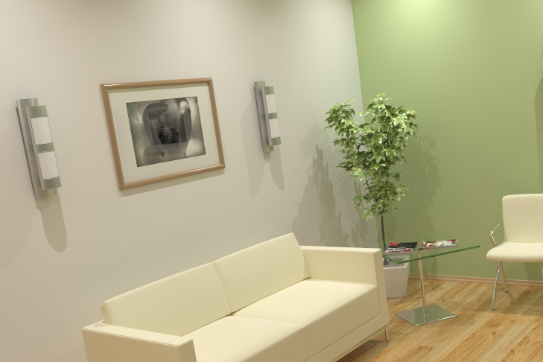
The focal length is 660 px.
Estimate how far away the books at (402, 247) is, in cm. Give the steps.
Endpoints: (387, 247), (416, 247)
True size ≈ 23.5 cm
Size in pixels = 416 − 387 = 29 px
Depth = focal length × true size / size in pixels = 660 × 23.5 / 29 = 534.8 cm
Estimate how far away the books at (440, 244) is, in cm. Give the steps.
Endpoints: (417, 245), (458, 242)
True size ≈ 33.7 cm
Size in pixels = √((458 − 417)² + (245 − 242)²) = 41 px
Depth = focal length × true size / size in pixels = 660 × 33.7 / 41 = 542.5 cm
